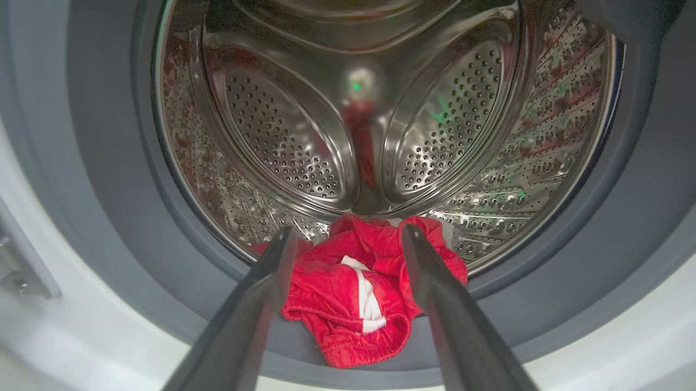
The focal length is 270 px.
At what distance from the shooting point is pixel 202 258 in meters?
0.186

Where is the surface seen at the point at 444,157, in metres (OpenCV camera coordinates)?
(0.165, -0.090, 0.457)

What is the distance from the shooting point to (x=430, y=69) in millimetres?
393

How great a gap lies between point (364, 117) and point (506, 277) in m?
0.323

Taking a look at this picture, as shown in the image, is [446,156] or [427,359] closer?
[427,359]

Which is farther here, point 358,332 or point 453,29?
point 453,29

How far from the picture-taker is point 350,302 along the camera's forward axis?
231 millimetres

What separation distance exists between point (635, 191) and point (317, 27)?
393 mm

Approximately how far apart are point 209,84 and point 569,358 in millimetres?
537

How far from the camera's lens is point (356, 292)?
0.788ft

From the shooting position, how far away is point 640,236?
143 mm

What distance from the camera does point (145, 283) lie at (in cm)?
13.6

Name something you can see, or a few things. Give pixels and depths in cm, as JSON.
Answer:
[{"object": "gasket", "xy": [635, 245], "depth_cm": 14.5}, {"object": "clothes", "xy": [332, 310], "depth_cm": 22.3}]

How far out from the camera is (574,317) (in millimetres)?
169

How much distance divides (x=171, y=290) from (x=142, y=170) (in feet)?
0.225

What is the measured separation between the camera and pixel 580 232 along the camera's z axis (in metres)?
0.181

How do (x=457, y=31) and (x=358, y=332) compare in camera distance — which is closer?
(x=358, y=332)

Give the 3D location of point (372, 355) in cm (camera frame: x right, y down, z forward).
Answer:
(1.8, 11.3, 20.3)
